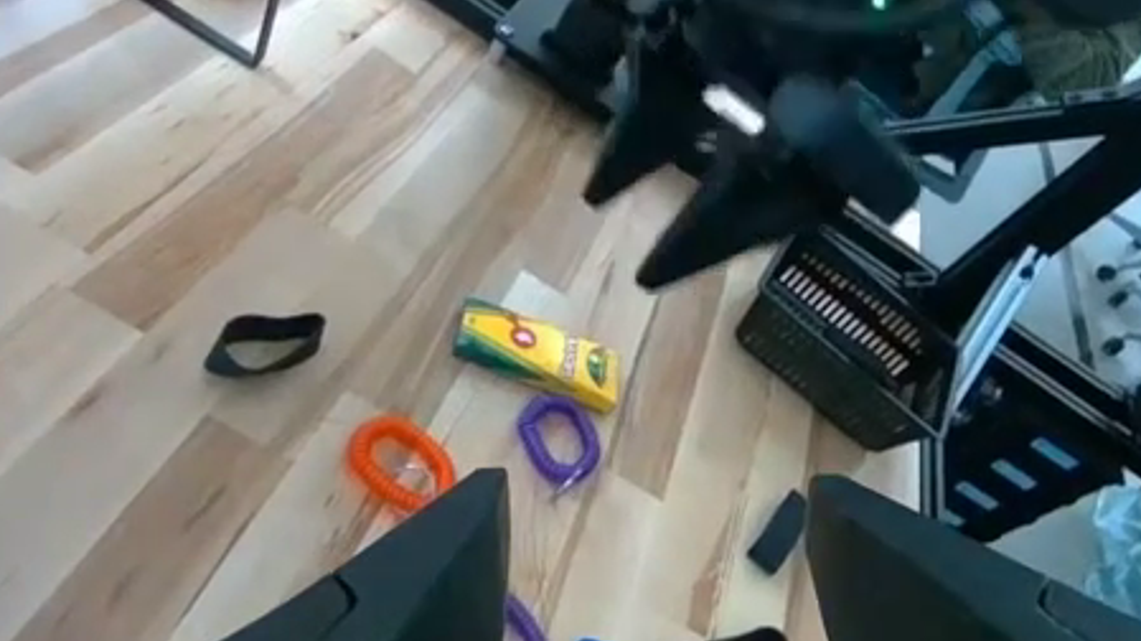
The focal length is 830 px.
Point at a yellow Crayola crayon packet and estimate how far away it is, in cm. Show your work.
Pixel: (509, 342)
Endpoints: (461, 324), (620, 386)
Apparent span = √((620 - 461)² + (386 - 324)²) = 171 px
True span ≈ 9.7 cm
Depth = focal length × true span / apparent span = 830 × 9.7 / 171 = 47.1 cm
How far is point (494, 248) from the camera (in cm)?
51.5
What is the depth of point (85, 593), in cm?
30.7
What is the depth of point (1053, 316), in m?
3.169
